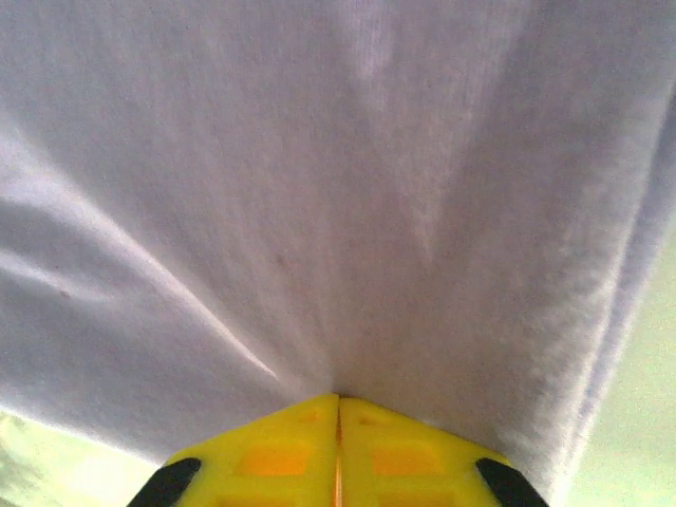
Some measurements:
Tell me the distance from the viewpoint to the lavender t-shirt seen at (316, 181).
84 millimetres.
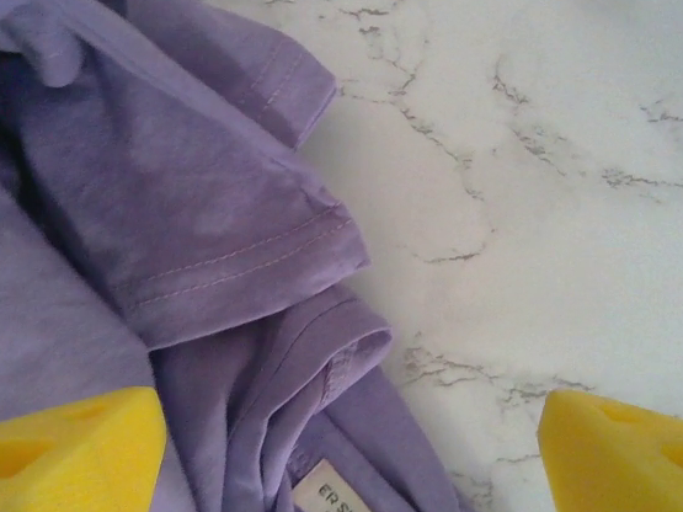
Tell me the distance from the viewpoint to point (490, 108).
171 millimetres.
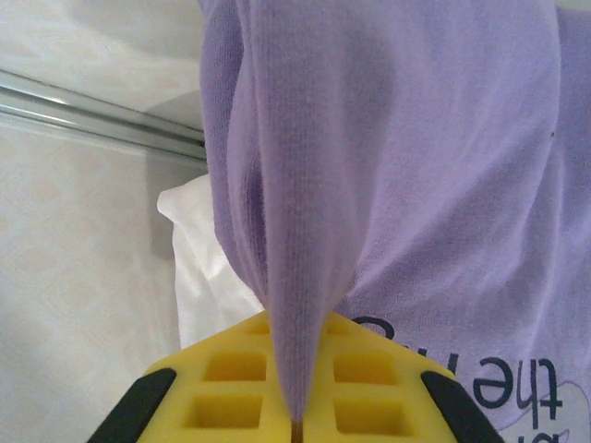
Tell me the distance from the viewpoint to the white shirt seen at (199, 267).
298 millimetres.
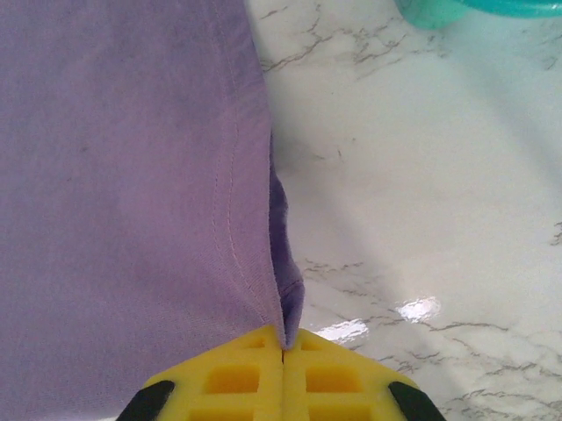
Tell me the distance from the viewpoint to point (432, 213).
172 millimetres.
